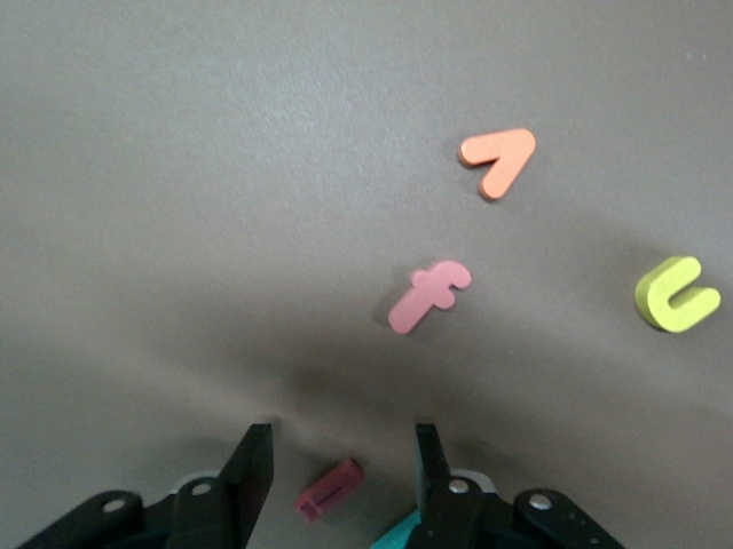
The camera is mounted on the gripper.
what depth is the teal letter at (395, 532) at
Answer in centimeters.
17.0cm
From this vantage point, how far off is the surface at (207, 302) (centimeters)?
16.2cm
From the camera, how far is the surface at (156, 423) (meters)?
0.167m
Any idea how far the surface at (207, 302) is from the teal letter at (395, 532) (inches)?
4.4in
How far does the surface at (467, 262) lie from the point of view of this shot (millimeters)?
163mm
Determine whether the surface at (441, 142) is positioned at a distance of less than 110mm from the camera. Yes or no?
No
